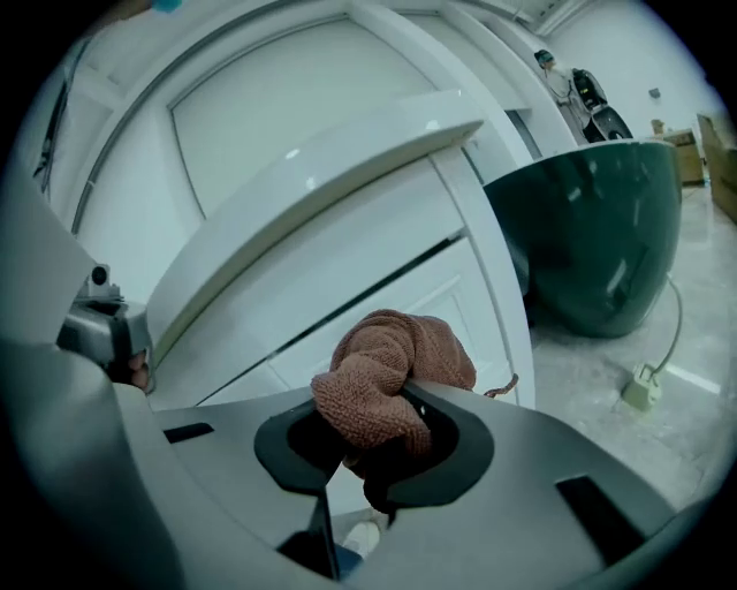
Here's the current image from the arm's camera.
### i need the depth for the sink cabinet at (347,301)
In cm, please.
Roughly 19.0cm from the viewpoint.

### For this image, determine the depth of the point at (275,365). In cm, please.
The depth is 19.1cm.

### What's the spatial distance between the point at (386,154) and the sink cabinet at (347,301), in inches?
Approximately 5.9in.

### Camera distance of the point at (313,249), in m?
The depth is 0.174m.

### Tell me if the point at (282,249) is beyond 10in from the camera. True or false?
false

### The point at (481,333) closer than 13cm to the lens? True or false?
false

